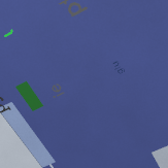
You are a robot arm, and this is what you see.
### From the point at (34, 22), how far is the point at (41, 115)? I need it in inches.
1.9 in

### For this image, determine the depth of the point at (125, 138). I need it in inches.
7.2 in

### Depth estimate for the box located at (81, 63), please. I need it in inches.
6.7 in

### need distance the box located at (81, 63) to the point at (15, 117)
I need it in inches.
1.9 in

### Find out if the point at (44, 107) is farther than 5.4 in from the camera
Yes

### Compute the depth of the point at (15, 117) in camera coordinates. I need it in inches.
7.3 in

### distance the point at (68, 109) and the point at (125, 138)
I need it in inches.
1.4 in

